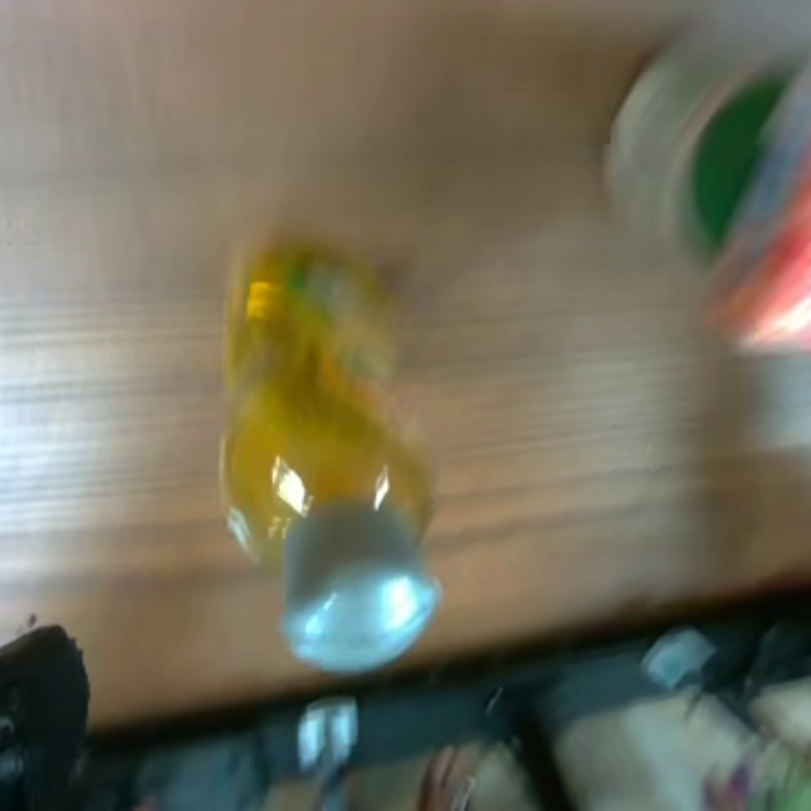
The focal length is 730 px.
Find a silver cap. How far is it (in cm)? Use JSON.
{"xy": [363, 595], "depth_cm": 14.6}
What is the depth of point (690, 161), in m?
0.230
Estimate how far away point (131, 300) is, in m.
0.267
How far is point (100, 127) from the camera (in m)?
0.236
